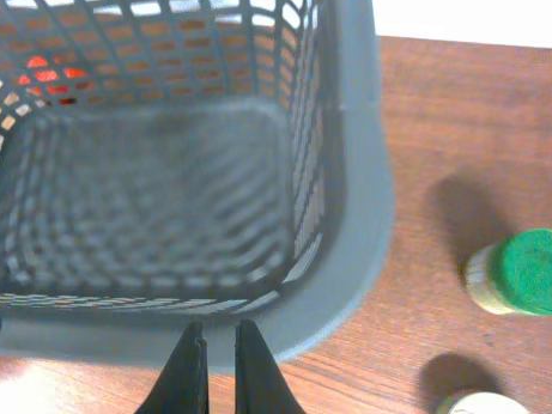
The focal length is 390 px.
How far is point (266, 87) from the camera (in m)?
0.43
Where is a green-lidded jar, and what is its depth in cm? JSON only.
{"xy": [532, 275], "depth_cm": 29.9}
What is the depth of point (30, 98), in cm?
48.1
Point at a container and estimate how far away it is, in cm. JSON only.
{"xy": [116, 174], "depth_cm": 46.4}
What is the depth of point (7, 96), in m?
0.47
